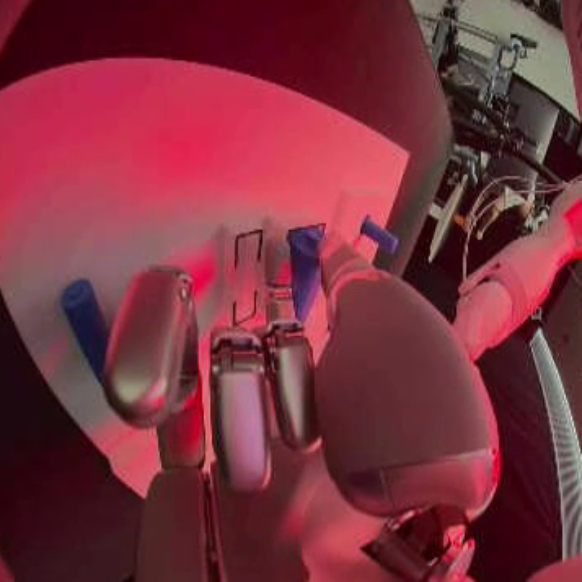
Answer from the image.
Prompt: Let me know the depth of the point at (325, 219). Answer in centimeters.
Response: The camera is 19.0 centimeters from the point at (325, 219).

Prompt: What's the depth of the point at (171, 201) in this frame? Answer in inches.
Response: Around 3.7 inches.

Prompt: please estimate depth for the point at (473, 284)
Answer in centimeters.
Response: Roughly 30.4 centimeters.

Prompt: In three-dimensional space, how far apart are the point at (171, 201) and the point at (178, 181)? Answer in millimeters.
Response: It's about 8 millimeters.

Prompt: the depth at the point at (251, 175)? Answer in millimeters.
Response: Estimated at 120 millimeters.

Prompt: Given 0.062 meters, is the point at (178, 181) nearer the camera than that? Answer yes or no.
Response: no

